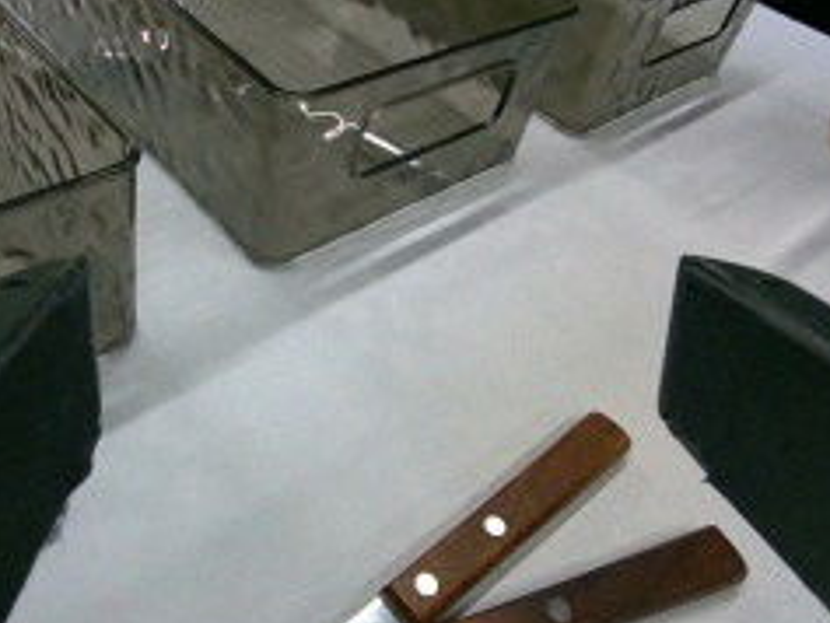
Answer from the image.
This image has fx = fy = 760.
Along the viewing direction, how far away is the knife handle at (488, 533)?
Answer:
0.207 m.
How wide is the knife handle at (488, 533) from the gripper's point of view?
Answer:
Maybe 0.015 m.
